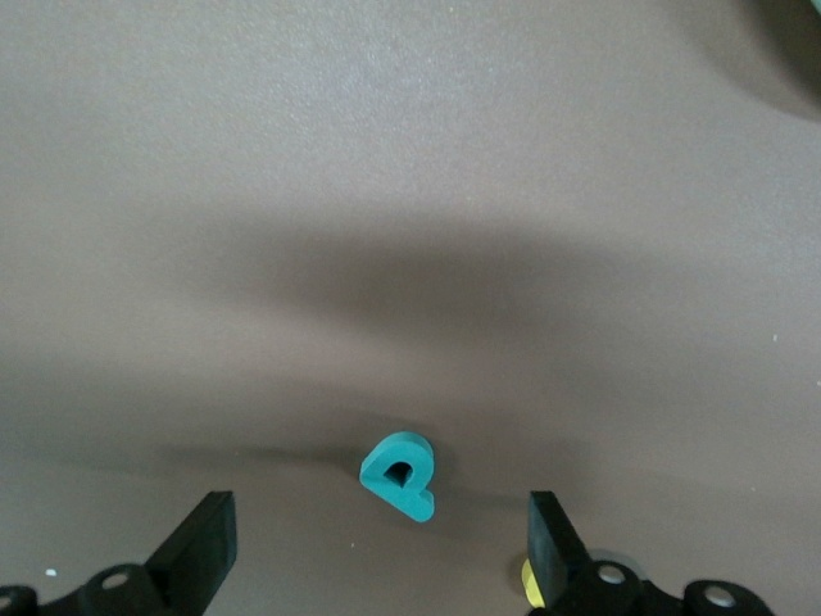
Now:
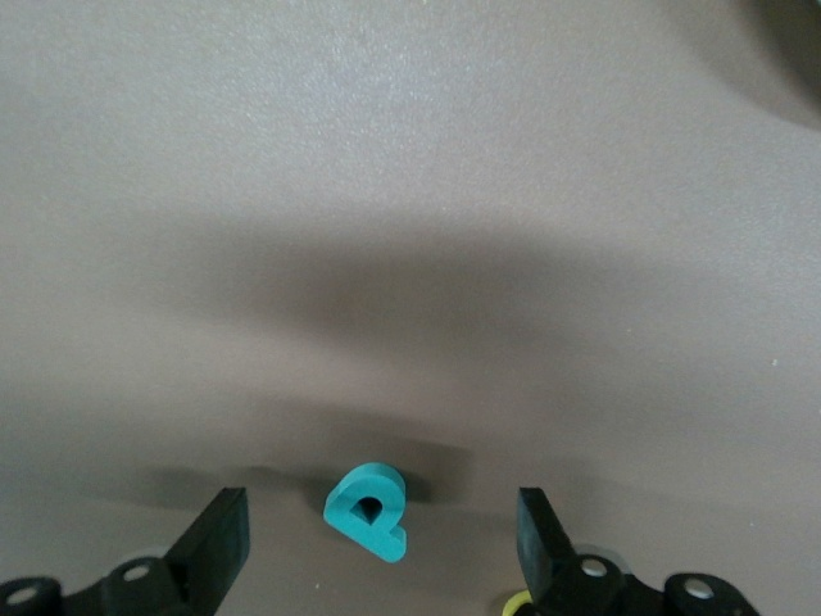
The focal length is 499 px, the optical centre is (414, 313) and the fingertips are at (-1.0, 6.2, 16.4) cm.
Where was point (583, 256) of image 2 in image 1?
[596, 240]
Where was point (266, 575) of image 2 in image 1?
[305, 533]
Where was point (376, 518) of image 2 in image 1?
[407, 481]
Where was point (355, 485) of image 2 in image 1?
[388, 451]
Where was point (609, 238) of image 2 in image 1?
[620, 223]
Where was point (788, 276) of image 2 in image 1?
[787, 257]
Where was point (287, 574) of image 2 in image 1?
[325, 532]
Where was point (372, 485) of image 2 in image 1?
[403, 452]
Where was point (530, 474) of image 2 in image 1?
[543, 450]
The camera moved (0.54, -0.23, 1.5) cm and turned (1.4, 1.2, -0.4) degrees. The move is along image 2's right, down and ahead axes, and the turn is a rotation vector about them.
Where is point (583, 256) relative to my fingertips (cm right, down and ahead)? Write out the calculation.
Match in image 1: (596, 240)
Lens distortion: small
Corrected for the turn = (596, 240) rotated by (-1.4, -1.2, 0.4) degrees = (584, 254)
Disparity in y = 254 − 256 = -2 px, too small to triangulate
Estimated depth ≈ 14.7 cm
Right of the camera = (x − centre x) × depth / focal length = (583 − 414) × 14.7 / 499 = 5.0 cm
Down from the camera = (y − centre y) × depth / focal length = (256 − 313) × 14.7 / 499 = -1.7 cm
Offset = (right, down, depth) − fingertips = (5.0, -1.7, 14.7) − (-1.0, 6.2, 16.4) = (6.0, -7.9, -1.7) cm
Is that point where the fingertips would close? no
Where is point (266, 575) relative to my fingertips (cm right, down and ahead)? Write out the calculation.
Match in image 1: (305, 533)
Lens distortion: small
Corrected for the turn = (305, 533) rotated by (-1.4, -1.2, 0.4) degrees = (291, 548)
Disparity in y = 548 − 575 = -27 px
Pixels from centre = 548 − 313 = 235 px
Depth = (focal length × move down − pixels from centre × move ahead) / disparity = (499 × (-0.23) − 235 × 1.5) / (-27) = (-114.77 − 352.5) / (-27) = -467.27 / (-27) = 17.3 cm
Right of the camera = (x − centre x) × depth / focal length = (266 − 414) × 17.3 / 499 = -5.1 cm
Down from the camera = (y − centre y) × depth / focal length = (575 − 313) × 17.3 / 499 = 9.1 cm
Offset = (right, down, depth) − fingertips = (-5.1, 9.1, 17.3) − (-1.0, 6.2, 16.4) = (-4.1, 2.9, 0.9) cm
Is that point where the fingertips would close? no
